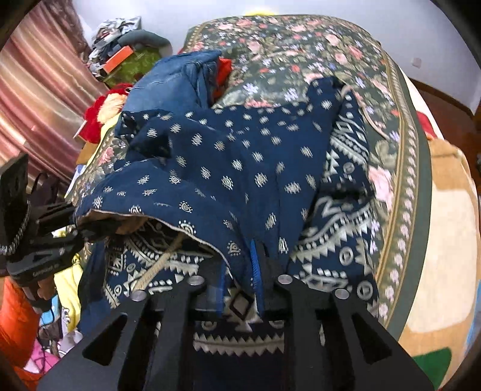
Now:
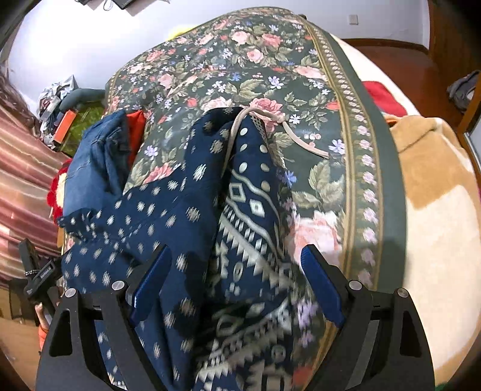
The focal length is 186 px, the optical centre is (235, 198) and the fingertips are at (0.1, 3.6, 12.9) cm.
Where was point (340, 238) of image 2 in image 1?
[392, 188]
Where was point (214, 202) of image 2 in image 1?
[330, 126]
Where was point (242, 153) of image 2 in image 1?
[348, 109]
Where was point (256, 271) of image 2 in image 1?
[363, 168]
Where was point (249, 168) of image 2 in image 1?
[354, 117]
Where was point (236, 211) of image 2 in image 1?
[345, 136]
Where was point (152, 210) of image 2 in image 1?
[266, 119]
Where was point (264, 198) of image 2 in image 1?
[364, 134]
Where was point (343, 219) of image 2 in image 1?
[394, 178]
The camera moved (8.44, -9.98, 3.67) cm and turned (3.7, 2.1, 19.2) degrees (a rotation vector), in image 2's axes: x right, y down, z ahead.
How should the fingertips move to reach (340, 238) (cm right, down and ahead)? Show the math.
Same point in image 1: (392, 188)
Lens distortion: too large to triangulate
Estimated depth: about 14.0 cm
Right of the camera: about 9.2 cm
Down from the camera: about 3.5 cm
Offset = (right, down, depth) - fingertips = (9.2, 3.5, 14.0) - (0.1, 3.6, 12.9) = (9.1, -0.1, 1.1) cm
Between the fingers? no
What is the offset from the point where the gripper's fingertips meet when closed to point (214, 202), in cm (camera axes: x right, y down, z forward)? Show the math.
Same point in image 1: (330, 126)
Lens distortion: too large to triangulate
Estimated depth: about 14.5 cm
Right of the camera = (x - centre x) * depth / focal length = (214 - 235) * 14.5 / 186 = -1.6 cm
Down from the camera = (y - centre y) * depth / focal length = (202 - 198) * 14.5 / 186 = 0.3 cm
Offset = (right, down, depth) - fingertips = (-1.6, 0.3, 14.5) - (0.1, 3.6, 12.9) = (-1.7, -3.3, 1.6) cm
Between the fingers? no
